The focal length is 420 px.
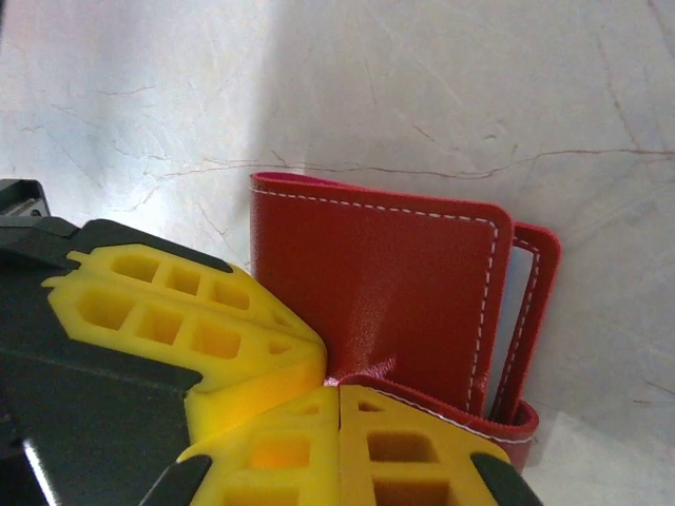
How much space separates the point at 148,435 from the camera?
8.1 centimetres

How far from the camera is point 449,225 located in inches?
3.28

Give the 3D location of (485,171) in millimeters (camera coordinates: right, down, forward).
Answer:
(34, -19, 93)

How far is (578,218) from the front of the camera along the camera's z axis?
0.09 metres

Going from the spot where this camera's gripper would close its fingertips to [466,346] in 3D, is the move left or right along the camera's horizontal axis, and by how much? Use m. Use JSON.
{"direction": "right", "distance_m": 0.027}

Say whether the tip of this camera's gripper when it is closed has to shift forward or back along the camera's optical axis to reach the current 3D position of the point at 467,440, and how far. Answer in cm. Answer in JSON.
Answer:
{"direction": "back", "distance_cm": 2.6}

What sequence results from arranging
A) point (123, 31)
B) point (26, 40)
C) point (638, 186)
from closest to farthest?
point (638, 186) < point (123, 31) < point (26, 40)

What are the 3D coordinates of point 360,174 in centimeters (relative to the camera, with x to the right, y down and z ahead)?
(0.7, -2.2, 11.2)

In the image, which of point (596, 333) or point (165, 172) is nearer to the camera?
point (596, 333)

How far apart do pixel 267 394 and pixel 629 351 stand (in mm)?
76

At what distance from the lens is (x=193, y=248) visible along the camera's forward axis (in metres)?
0.16

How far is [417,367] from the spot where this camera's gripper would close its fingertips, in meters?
0.02

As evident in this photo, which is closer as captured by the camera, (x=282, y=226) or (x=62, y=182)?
(x=282, y=226)

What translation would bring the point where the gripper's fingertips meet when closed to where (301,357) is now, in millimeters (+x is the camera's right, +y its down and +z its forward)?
(-9, -10, 6)

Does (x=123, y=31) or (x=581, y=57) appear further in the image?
(x=123, y=31)

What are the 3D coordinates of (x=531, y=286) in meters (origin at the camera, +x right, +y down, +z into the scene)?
(0.042, 0.007, 0.087)

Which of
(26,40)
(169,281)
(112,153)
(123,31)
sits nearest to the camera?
(169,281)

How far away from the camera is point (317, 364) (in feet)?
0.34

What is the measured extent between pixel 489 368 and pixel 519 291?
0.057ft

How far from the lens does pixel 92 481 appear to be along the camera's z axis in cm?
8.4

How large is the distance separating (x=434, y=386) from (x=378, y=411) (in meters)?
0.02

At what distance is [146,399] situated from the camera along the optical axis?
0.250ft

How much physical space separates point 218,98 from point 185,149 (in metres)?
0.03

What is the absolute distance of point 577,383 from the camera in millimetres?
91

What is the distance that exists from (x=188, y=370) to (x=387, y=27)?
0.09m

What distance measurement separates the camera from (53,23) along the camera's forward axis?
18.7cm

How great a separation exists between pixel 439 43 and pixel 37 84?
0.21 m
